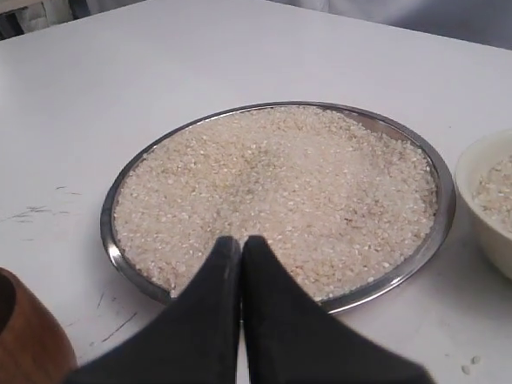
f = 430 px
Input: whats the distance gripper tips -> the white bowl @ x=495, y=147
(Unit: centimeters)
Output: 22.8 cm.
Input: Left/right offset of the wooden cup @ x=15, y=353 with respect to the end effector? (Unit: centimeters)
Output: Left: 8.8 cm.
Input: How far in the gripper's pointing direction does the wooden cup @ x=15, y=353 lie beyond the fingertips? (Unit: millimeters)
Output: 36 mm.
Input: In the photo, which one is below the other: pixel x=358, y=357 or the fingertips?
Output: Pixel x=358, y=357.
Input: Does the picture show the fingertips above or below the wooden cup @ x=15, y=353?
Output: Above.
